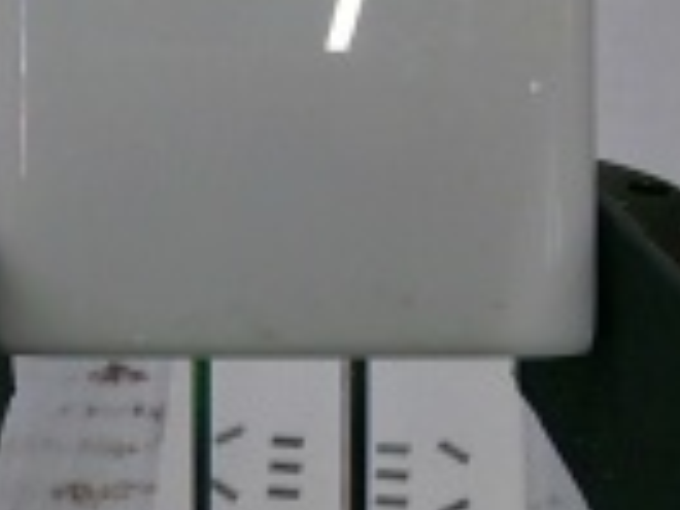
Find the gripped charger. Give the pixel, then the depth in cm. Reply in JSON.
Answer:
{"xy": [285, 23], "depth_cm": 9.2}

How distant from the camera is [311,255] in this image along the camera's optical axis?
95 mm

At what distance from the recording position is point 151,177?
0.093m

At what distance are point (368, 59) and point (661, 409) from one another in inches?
1.41

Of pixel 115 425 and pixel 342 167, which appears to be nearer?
pixel 342 167

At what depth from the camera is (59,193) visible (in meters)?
0.092

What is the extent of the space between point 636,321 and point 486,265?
0.041 ft

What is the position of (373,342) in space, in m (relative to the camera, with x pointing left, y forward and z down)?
(-0.002, 0.097, 0.007)

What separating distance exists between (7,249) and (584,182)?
4.9 cm

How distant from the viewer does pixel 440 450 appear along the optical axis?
27.0 cm

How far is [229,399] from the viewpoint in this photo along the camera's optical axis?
10.82 inches

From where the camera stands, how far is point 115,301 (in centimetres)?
9.4

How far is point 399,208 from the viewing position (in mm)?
95

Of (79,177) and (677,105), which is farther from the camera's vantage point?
(677,105)

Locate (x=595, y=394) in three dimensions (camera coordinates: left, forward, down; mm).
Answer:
(-22, 103, 12)

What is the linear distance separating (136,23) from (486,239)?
0.113ft

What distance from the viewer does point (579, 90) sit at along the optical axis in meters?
0.096
